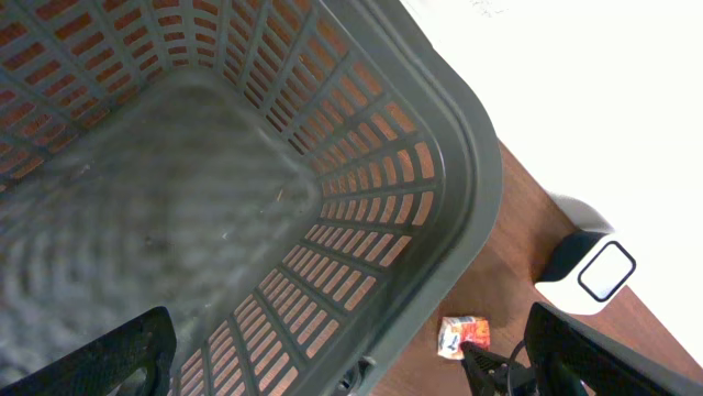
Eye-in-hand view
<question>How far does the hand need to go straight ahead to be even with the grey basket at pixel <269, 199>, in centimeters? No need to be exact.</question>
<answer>31 centimeters ahead.</answer>
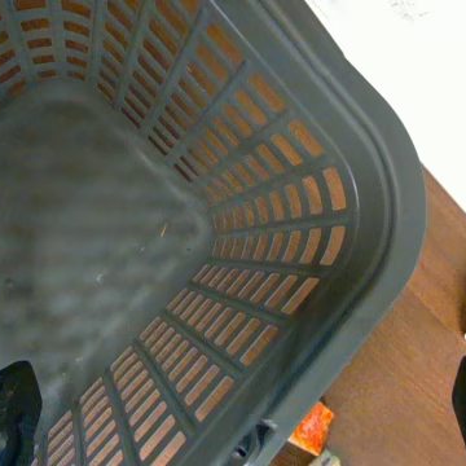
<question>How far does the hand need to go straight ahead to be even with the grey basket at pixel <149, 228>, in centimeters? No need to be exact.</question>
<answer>31 centimeters ahead.</answer>
